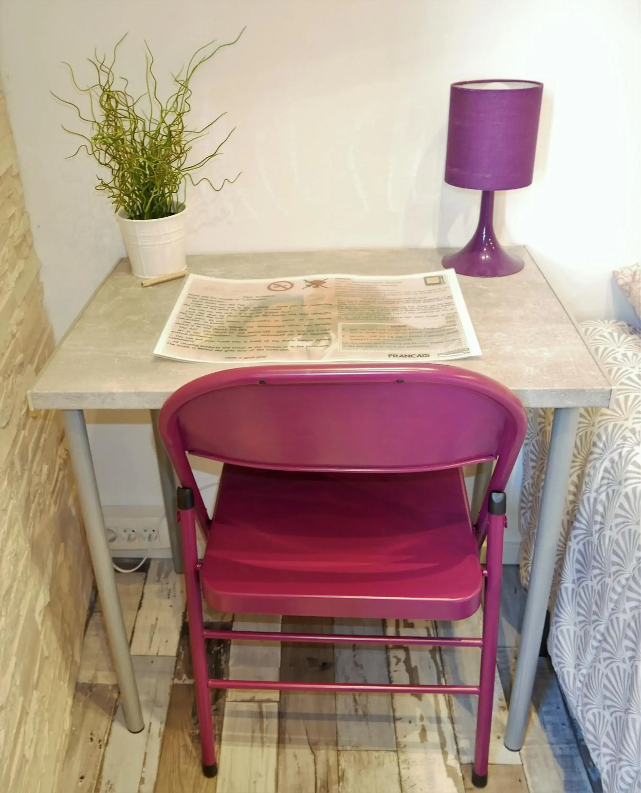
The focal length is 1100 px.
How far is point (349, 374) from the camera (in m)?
1.248
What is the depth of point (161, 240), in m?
1.681
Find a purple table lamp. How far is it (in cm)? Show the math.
Pixel: (490, 159)
Edges: (479, 275), (498, 80)
Apparent span = √((498 - 479)² + (275 - 80)²) = 196 px
Real span ≈ 28.2 cm
Depth = focal length · real span / apparent span = 1100 · 28.2 / 196 = 158.3 cm
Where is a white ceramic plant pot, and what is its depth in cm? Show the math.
Pixel: (155, 243)
Edges: (118, 224), (186, 259)
Apparent span = √((186 - 118)² + (259 - 224)²) = 76 px
Real span ≈ 11.7 cm
Depth = focal length · real span / apparent span = 1100 · 11.7 / 76 = 169.3 cm
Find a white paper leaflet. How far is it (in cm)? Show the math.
Pixel: (320, 319)
Edges: (166, 324), (468, 317)
Apparent span = √((468 - 166)² + (324 - 317)²) = 302 px
Real span ≈ 42.5 cm
Depth = focal length · real span / apparent span = 1100 · 42.5 / 302 = 154.8 cm
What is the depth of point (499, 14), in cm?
165.2
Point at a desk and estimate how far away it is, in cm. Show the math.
Pixel: (147, 380)
Edges: (28, 396), (608, 404)
Apparent span = √((608 - 28)² + (404 - 396)²) = 580 px
Real span ≈ 80.7 cm
Depth = focal length · real span / apparent span = 1100 · 80.7 / 580 = 153.1 cm
